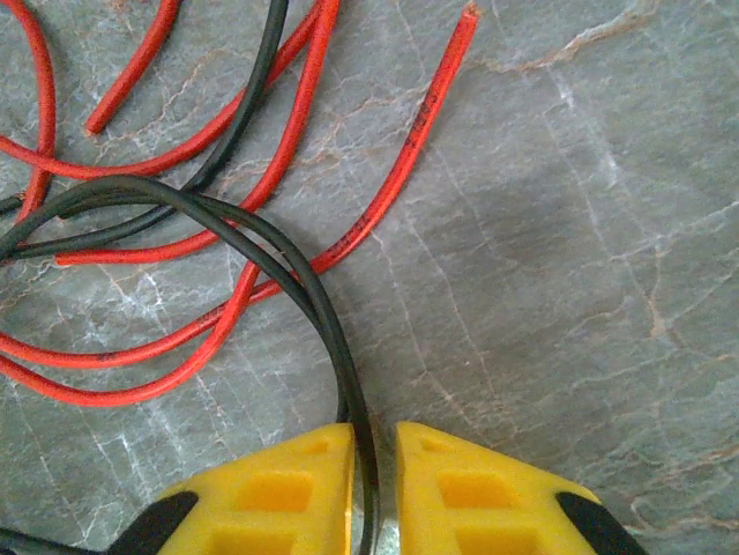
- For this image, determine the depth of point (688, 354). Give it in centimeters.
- I'd say 8.0 centimetres.
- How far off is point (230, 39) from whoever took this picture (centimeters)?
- Its depth is about 9.6 centimetres.
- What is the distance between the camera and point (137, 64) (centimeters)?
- 9.9 centimetres or so.
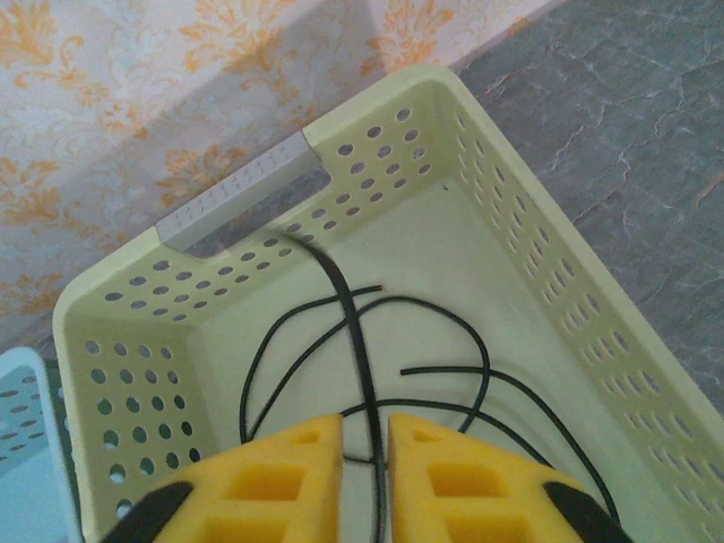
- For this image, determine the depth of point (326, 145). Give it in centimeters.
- I'd say 18.9 centimetres.
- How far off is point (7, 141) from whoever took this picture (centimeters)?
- Its depth is about 19.6 centimetres.
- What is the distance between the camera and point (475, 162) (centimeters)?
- 19.4 centimetres or so.
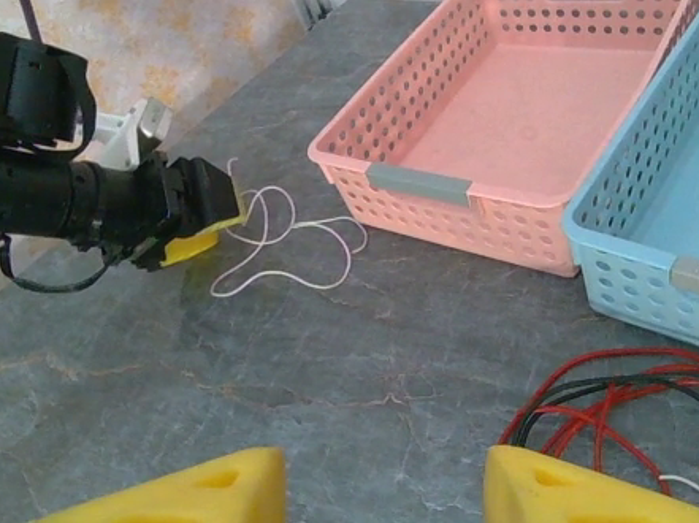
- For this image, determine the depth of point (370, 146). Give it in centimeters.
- I'd say 51.1 centimetres.
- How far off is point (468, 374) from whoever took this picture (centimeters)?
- Its depth is about 38.7 centimetres.
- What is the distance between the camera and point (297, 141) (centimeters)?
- 63.8 centimetres or so.
